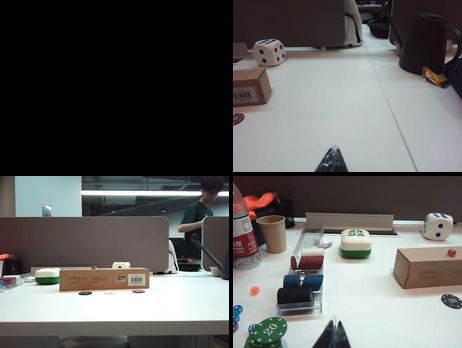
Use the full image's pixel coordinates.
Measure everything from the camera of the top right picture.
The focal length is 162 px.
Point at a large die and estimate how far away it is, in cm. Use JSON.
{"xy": [268, 52], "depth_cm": 56.4}
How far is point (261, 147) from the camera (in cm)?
28.1
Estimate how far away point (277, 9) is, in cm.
65.8
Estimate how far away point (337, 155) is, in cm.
26.5
